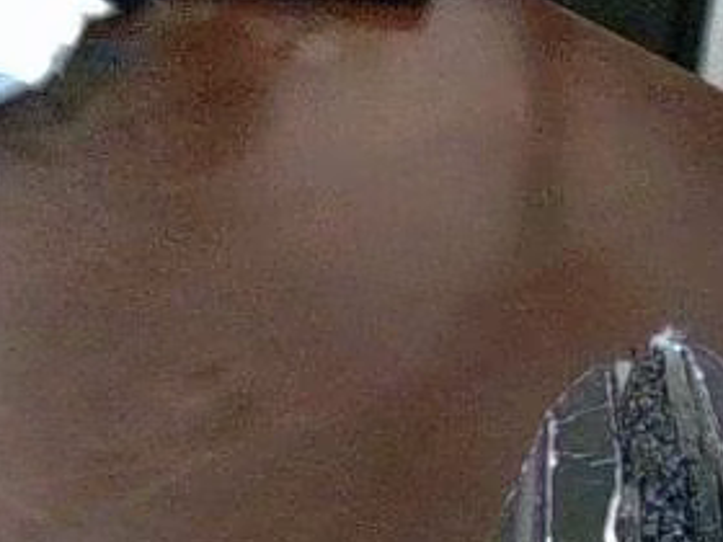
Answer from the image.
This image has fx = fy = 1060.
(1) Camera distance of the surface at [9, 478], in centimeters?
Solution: 30.5 cm
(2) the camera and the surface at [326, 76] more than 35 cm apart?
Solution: Yes
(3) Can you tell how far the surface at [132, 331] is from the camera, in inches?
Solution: 14.0 in
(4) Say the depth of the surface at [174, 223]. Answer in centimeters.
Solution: 40.8 cm
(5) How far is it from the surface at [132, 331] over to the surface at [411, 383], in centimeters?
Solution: 9.3 cm
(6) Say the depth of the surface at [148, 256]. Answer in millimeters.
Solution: 391 mm
